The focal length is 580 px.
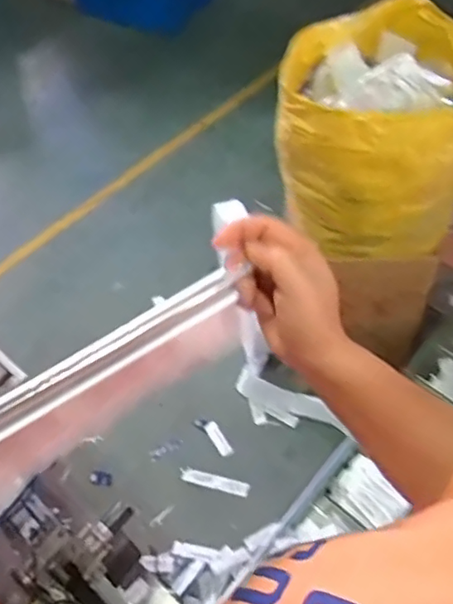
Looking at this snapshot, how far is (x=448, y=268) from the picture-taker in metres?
1.744

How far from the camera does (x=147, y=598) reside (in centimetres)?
117.8

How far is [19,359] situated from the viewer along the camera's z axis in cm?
172.6

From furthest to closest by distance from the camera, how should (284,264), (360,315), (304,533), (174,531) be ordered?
(174,531) > (360,315) > (304,533) > (284,264)

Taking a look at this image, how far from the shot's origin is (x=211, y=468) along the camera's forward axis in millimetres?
1459

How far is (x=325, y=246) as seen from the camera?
1095mm

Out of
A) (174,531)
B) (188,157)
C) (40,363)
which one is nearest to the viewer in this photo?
(174,531)

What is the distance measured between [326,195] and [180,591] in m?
0.895

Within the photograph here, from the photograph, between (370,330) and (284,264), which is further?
(370,330)

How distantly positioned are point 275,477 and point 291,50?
38.14 inches

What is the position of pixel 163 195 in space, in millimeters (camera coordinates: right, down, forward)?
(-204, -343, 1843)

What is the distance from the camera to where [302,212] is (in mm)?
1075

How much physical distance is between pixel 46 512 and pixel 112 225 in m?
0.944

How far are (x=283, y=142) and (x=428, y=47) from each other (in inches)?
14.82

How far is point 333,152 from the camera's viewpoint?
0.932m

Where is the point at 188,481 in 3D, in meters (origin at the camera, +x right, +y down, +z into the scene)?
(-0.093, 0.428, 1.434)

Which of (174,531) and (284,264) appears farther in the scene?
(174,531)

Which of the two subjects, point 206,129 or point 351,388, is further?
point 206,129

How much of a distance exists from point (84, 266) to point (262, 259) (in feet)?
4.767

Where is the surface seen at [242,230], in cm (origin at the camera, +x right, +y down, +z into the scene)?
(1.1, -4.9, 39.3)

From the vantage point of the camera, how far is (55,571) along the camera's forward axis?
36.01 inches

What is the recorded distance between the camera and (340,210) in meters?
1.029

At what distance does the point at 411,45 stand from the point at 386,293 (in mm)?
503
